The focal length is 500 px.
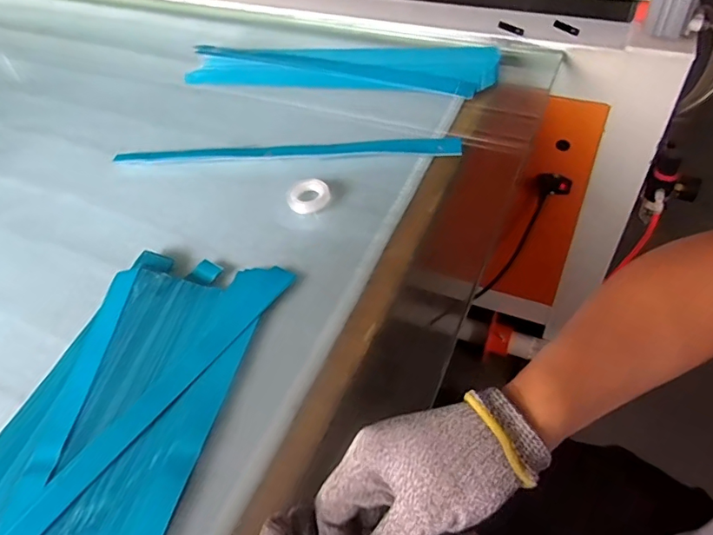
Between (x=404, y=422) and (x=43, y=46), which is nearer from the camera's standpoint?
(x=404, y=422)

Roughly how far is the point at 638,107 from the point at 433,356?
2.237ft

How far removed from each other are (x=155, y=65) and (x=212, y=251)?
0.405 meters

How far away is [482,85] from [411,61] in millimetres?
110

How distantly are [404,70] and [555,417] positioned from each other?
1.726 ft

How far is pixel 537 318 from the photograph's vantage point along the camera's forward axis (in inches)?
44.99

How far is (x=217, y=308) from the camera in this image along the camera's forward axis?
0.442 m

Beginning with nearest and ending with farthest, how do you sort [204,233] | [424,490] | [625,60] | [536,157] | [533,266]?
[424,490], [204,233], [625,60], [536,157], [533,266]

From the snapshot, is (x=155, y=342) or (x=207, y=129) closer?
(x=155, y=342)

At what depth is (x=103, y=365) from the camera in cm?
41.2

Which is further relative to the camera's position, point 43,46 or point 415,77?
point 43,46

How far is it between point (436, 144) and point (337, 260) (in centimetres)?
18.2

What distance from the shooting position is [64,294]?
0.487 m

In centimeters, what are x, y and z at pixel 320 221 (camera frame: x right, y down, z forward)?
(-3.6, -4.6, 51.0)

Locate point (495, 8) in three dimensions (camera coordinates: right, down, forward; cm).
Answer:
(20.6, -38.4, 73.3)

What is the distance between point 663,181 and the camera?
30.08 inches

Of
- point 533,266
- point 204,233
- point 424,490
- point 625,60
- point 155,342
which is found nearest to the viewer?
point 424,490

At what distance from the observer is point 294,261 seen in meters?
0.483

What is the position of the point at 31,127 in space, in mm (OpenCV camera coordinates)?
(-417, -181, 687)

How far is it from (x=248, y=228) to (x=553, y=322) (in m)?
0.851

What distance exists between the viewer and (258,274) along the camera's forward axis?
46.9cm

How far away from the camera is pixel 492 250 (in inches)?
38.77

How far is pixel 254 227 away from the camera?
522 millimetres
